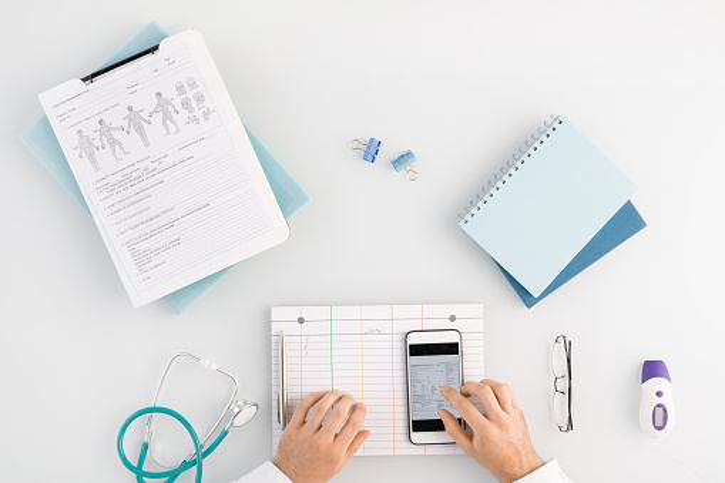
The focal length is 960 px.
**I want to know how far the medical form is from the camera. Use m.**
It's roughly 1.25 m from the lens.

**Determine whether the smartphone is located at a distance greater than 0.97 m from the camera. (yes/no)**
Yes.

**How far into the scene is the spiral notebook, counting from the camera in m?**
Close to 1.26 m.

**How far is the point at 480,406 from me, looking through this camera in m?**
1.27 m or so.

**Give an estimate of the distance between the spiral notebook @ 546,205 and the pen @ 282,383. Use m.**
0.42 m

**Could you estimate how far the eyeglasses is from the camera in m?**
1.29 m or so.

